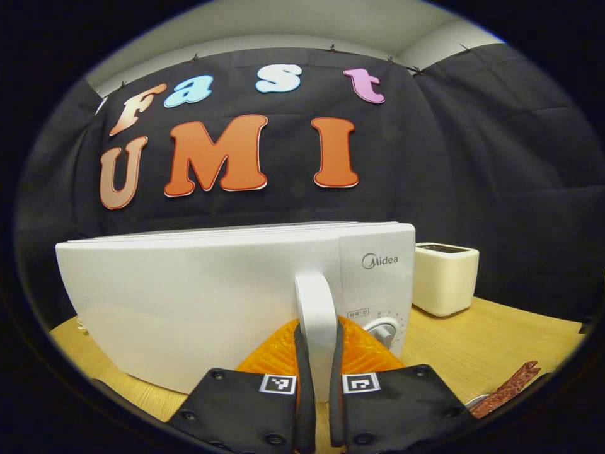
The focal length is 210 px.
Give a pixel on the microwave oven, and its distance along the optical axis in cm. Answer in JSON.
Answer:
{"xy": [214, 302], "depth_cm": 13.9}

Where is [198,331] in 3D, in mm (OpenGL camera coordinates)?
(-93, -102, -137)

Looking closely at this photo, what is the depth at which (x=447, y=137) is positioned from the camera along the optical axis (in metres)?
0.61

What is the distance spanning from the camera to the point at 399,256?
165 mm

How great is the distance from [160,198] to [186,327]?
64.8 cm

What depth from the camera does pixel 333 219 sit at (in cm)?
68.6

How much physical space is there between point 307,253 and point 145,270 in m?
0.14

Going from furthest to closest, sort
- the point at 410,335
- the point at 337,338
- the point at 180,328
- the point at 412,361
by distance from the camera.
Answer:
the point at 410,335 → the point at 412,361 → the point at 180,328 → the point at 337,338

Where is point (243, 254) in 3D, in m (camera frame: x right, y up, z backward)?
(-0.043, -0.023, -0.142)

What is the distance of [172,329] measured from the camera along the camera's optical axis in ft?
0.44

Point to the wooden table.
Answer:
[492, 340]

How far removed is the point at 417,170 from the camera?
0.68 metres

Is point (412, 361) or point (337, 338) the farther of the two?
point (412, 361)

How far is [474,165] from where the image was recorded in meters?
0.51

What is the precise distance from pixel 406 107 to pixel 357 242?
955mm

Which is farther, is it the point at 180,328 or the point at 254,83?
the point at 254,83

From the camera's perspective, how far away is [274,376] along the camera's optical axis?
0.235ft

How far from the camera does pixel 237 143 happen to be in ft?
2.06

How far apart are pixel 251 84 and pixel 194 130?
33.3 cm
